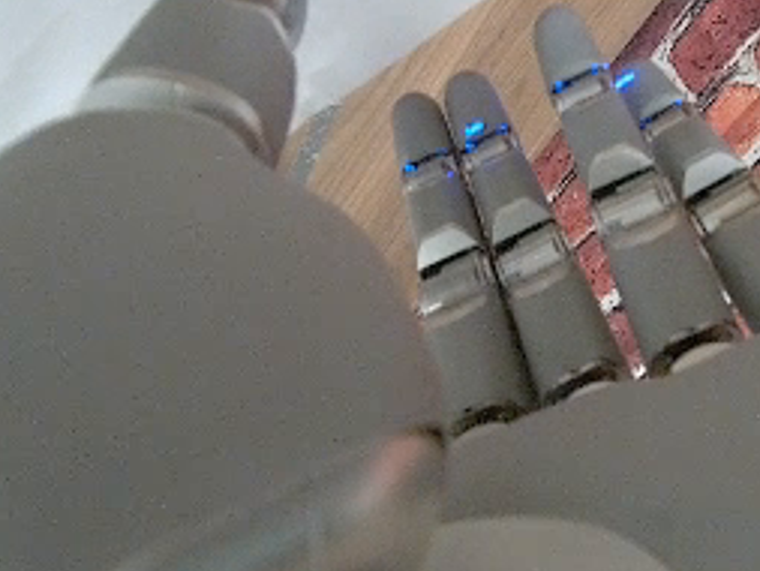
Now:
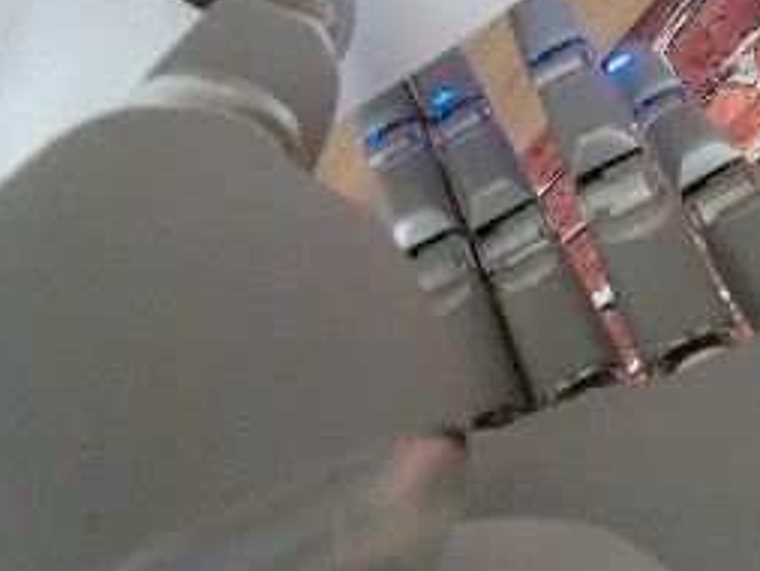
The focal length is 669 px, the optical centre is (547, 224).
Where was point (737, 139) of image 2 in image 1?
[740, 140]
